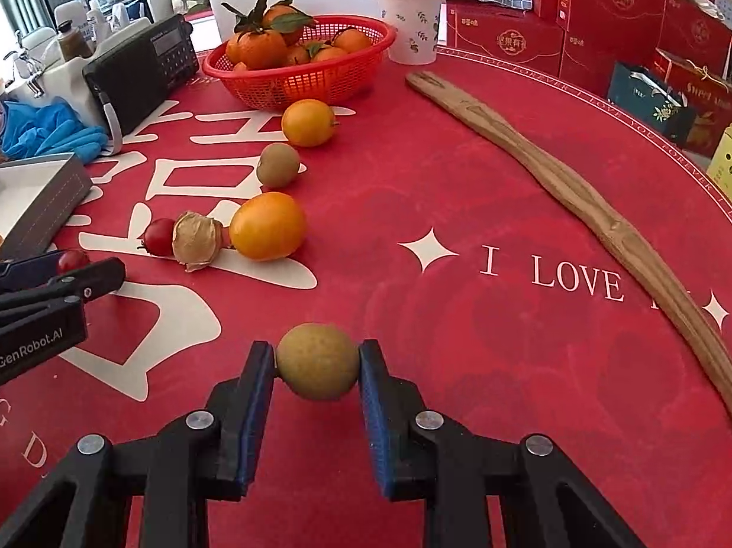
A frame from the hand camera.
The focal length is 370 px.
### After a 90-degree counterclockwise rotation of the image, is the paper cup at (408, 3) positioned above or below the large orange at (267, 227)?
above

### Using top-left origin pixel coordinates, which of the large orange at (267, 227) or the paper cup has the maximum vertical coordinate?
the large orange

### If something were placed exactly halfway between the paper cup and the large orange at (267, 227), would it appear to the left of the paper cup?
yes

### Would it be correct to say the large orange at (267, 227) sits farther from the lens than the paper cup?
no

